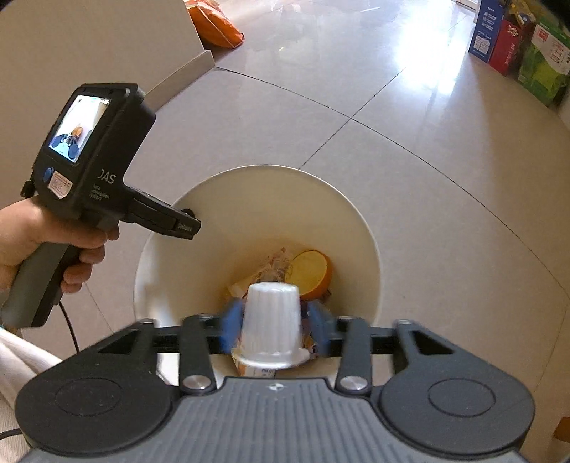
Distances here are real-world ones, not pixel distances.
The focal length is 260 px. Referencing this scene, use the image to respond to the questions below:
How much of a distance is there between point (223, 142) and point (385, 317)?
1.751 ft

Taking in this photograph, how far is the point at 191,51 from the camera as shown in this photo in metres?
0.663

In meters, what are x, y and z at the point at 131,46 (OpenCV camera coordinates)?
(-0.416, -0.563, 0.511)

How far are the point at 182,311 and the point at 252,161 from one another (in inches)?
15.31

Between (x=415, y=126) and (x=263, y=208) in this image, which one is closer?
(x=263, y=208)

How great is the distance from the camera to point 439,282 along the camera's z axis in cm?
43.5

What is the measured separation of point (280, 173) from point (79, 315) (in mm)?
620

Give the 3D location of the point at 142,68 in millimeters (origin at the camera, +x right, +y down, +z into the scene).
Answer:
(-405, -525, 590)

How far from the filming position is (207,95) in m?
0.699

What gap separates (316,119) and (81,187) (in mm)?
586

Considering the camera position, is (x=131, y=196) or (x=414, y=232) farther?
(x=414, y=232)

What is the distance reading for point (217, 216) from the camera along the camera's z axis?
31.2 cm

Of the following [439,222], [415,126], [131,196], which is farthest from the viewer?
[415,126]

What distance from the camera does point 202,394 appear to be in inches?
2.16

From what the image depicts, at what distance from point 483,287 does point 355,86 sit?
23.68 inches

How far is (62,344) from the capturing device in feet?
1.637

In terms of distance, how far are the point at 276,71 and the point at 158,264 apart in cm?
70.8

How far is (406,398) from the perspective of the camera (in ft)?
0.158

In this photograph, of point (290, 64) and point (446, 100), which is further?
point (290, 64)

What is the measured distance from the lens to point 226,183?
0.275 metres

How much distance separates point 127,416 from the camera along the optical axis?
0.133ft

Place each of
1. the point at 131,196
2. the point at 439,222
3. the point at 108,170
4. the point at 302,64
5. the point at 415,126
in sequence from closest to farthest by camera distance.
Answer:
the point at 108,170, the point at 131,196, the point at 439,222, the point at 415,126, the point at 302,64

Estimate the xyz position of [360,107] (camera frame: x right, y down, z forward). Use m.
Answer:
(0.211, -0.351, 0.596)
